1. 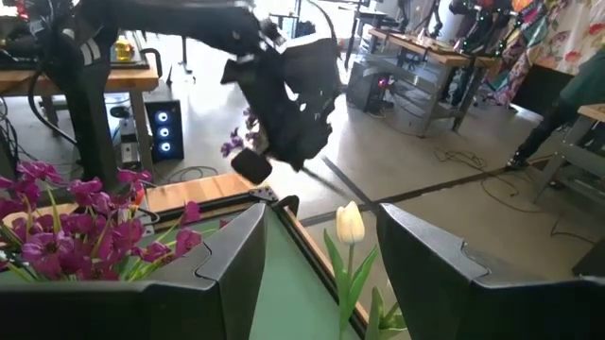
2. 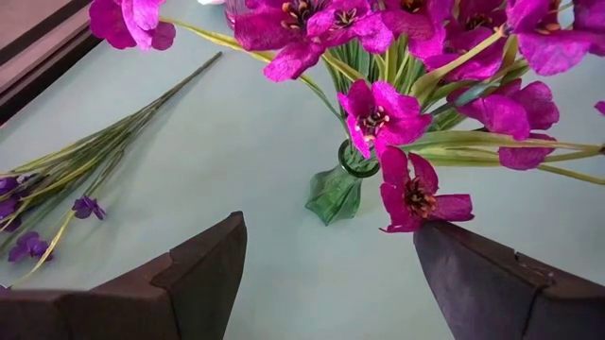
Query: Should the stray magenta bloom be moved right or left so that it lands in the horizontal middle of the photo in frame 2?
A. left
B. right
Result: A
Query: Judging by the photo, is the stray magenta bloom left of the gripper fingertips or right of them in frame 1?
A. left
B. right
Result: A
